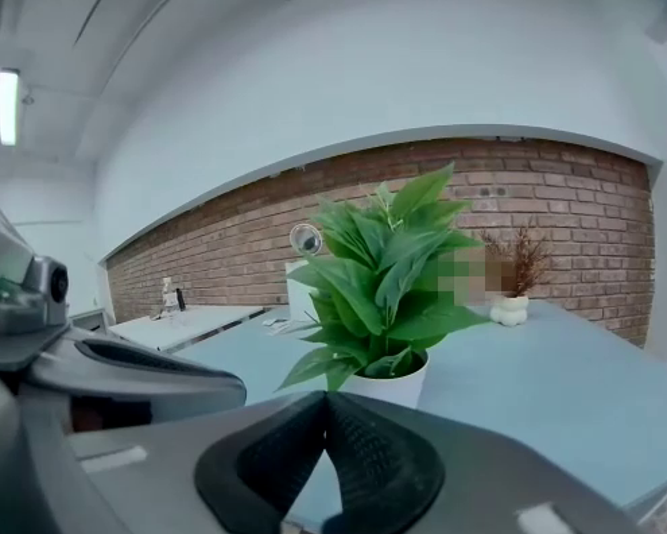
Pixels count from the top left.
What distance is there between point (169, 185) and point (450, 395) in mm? It's about 1671 millimetres.
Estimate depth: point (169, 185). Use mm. The camera is 1084 millimetres from point (169, 185).
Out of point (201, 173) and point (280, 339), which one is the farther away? point (201, 173)
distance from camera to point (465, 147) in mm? 697 millimetres.
